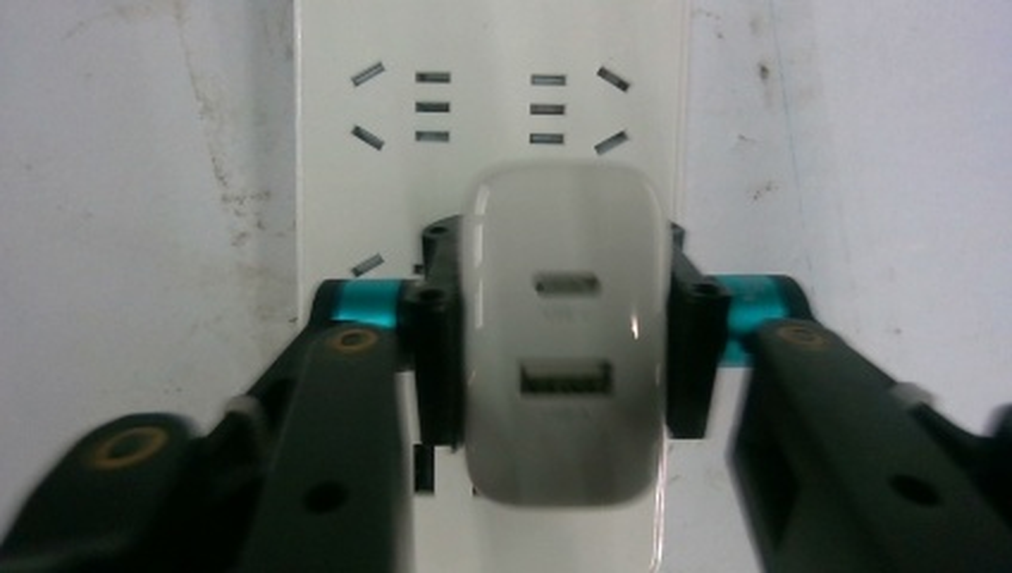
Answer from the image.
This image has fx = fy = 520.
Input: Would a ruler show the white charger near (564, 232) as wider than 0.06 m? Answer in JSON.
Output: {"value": false}
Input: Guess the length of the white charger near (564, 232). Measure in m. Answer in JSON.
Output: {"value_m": 0.060}
